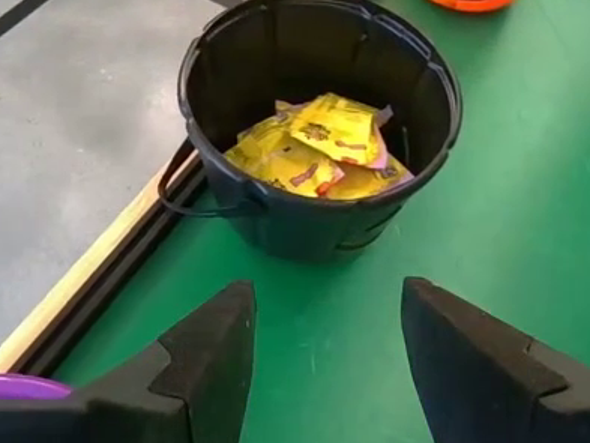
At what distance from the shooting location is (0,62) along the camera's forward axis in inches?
61.37

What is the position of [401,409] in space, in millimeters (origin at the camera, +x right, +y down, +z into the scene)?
(76, 133, 346)

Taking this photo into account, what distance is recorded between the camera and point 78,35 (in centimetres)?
163.8

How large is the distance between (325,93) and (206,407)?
36.2cm

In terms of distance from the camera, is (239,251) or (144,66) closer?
(239,251)

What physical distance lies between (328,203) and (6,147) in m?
1.458

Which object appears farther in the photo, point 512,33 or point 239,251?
point 512,33

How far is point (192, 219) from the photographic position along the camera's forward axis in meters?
0.400

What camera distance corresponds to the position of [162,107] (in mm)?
1521

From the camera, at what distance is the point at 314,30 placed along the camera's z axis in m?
0.360

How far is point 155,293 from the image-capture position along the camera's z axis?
371 mm

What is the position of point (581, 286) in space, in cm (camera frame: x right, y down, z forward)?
(23.5, 5.3, 39.9)

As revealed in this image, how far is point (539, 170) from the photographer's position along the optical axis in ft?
1.474

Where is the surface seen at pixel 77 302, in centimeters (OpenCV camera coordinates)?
(-15.7, 5.8, 34.9)

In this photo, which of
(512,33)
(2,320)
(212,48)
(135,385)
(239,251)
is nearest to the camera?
(135,385)

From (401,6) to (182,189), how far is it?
32.9 cm

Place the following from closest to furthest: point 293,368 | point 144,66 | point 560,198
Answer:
1. point 293,368
2. point 560,198
3. point 144,66

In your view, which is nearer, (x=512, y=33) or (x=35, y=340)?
(x=35, y=340)

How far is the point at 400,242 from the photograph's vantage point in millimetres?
405

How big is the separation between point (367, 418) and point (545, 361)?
298 mm

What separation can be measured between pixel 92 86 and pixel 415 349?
1.655 m

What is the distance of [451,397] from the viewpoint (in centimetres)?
8.2

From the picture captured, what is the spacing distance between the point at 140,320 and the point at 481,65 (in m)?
0.415
